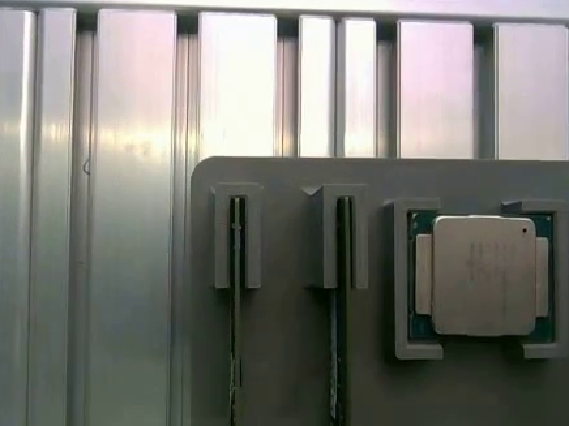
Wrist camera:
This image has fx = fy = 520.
Prompt: Pushing the ram in a straight line until it touches the square processor chip @ 482,275: which way does the ram travel in the camera's view, right or left?
Response: Right.

Prompt: If a card slides sideways across the lens and the ram is still visible after the square processor chip @ 482,275 is hidden, which side did the card come from, right or left?
Response: Right.

